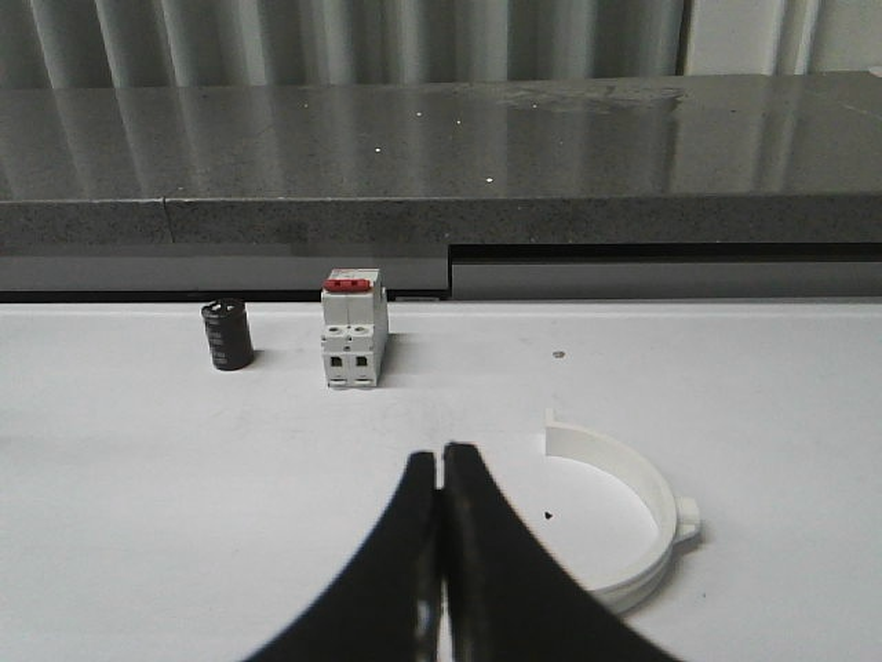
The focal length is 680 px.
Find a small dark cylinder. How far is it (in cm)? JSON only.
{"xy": [225, 317], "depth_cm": 48.3}
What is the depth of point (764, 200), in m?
0.51
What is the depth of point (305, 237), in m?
0.56
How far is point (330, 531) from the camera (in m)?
0.35
